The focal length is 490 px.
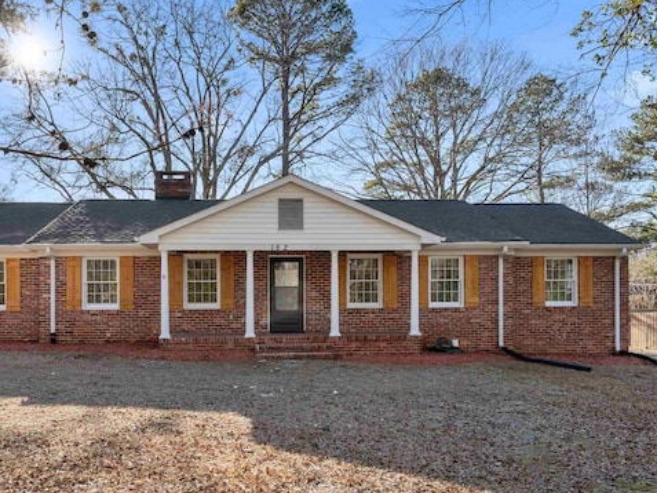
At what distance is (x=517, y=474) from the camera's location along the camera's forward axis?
15.5 feet

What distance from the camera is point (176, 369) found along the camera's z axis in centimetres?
947

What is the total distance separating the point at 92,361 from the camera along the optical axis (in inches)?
393

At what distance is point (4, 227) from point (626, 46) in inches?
565

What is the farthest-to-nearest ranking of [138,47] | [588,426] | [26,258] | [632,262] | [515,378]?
[632,262], [138,47], [26,258], [515,378], [588,426]

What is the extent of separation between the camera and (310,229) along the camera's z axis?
11.6 m

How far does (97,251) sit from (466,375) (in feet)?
29.6

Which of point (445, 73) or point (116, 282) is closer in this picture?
point (116, 282)

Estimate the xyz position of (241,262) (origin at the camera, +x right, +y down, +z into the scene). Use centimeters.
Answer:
(-223, 41, 1233)

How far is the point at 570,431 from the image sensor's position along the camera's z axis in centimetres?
624

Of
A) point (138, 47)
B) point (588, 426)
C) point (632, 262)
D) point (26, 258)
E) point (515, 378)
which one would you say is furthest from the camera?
point (632, 262)

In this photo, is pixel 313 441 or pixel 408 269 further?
pixel 408 269

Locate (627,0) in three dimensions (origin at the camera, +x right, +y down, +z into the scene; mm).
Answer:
(2321, -1921, 4080)

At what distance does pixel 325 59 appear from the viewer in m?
22.4

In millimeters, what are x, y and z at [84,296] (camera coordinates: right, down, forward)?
(-6130, 1264, 11783)

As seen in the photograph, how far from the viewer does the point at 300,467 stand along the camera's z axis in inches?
180

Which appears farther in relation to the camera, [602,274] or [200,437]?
[602,274]

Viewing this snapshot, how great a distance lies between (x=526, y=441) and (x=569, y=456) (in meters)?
0.52

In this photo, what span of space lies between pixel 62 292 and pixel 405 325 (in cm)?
870

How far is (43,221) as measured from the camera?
1382 centimetres

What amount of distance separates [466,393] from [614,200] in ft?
78.2

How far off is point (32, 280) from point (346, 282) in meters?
8.14

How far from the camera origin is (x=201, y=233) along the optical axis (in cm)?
1124
